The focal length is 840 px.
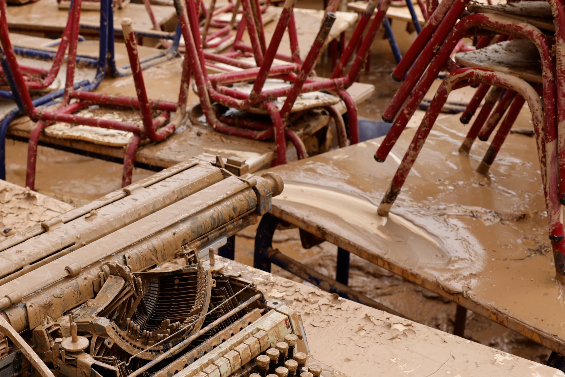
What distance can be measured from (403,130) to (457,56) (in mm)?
284

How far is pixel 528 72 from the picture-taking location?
226cm

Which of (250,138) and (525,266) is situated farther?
(250,138)

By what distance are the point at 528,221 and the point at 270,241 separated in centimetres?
71

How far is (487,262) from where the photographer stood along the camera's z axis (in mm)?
2253

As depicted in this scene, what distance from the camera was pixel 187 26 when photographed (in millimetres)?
2888

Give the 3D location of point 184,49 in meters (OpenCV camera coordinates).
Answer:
(-0.36, -0.52, 3.10)

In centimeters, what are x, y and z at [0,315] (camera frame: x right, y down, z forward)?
(-44, 20, 127)

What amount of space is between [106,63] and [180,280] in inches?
90.0

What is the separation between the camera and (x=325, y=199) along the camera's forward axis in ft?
8.15

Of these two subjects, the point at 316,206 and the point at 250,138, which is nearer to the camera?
the point at 316,206

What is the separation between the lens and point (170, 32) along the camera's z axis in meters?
4.96

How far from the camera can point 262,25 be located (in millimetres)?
3491

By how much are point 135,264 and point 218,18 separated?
3.95m

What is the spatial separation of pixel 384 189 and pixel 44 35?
3.09m

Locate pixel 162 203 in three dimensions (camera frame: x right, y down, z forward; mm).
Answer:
(-237, 29, 1645)

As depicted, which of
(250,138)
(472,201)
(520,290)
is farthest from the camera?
(250,138)

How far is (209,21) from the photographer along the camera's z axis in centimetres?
434

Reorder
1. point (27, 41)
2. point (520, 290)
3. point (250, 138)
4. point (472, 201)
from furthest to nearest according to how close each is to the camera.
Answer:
point (27, 41), point (250, 138), point (472, 201), point (520, 290)

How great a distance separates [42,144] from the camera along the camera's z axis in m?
3.02

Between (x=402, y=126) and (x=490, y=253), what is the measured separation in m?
0.41

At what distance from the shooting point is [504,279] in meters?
2.18
